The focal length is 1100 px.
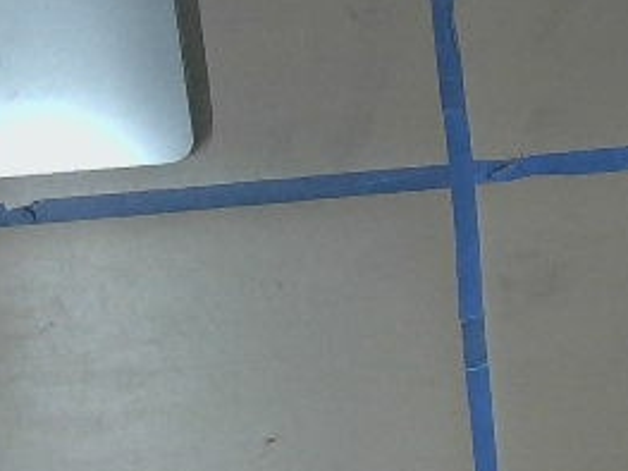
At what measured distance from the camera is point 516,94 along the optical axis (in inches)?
17.69

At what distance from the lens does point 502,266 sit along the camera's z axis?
463mm

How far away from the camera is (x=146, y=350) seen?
0.491 metres

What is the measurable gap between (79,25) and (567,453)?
0.270 metres

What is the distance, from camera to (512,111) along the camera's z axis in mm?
451

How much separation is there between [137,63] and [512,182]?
0.520 feet

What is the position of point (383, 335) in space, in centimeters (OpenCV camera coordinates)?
(3.0, 4.3, 47.6)

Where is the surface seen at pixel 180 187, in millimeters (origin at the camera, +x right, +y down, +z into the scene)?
(-55, -20, 475)

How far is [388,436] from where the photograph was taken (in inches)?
19.06

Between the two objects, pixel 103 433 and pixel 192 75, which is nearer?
pixel 192 75

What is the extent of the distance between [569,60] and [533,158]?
0.139 ft

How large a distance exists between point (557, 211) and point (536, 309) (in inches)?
1.71

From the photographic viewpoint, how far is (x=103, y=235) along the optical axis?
19.04 inches

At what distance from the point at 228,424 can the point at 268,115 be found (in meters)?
0.136

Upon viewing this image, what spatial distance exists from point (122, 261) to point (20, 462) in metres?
0.104

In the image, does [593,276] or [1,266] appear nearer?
[593,276]

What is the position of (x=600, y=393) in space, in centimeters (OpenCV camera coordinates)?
(12.4, 6.9, 46.8)

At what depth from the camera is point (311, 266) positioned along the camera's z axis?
0.474 meters

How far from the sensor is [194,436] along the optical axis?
495 mm

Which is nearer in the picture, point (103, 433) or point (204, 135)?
point (204, 135)

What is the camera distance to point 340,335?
478 mm
